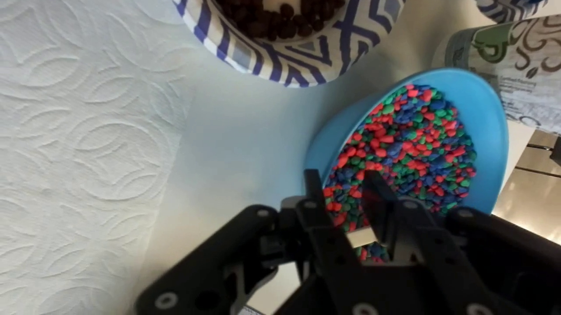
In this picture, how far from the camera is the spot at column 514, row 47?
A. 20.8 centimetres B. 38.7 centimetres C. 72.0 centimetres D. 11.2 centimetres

A

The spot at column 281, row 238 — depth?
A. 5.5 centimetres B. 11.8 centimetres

B

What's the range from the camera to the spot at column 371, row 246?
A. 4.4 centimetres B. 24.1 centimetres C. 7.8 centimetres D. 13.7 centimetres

B

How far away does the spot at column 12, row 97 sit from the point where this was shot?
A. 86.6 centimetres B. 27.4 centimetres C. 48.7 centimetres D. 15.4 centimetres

D

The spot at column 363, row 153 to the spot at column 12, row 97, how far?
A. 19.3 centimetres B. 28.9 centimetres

A

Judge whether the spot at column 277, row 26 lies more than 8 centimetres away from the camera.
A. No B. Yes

B

